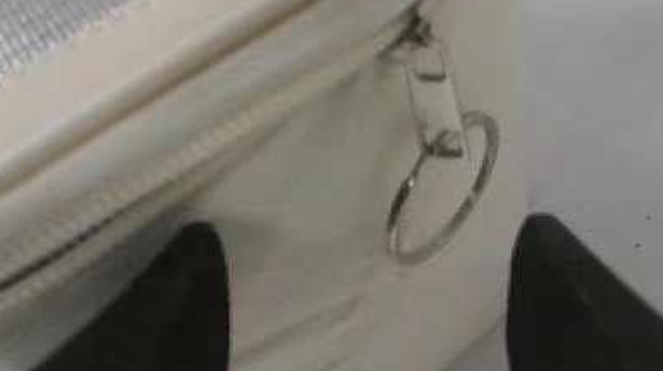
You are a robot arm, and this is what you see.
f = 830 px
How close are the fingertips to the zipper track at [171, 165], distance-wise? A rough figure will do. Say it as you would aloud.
Four centimetres.
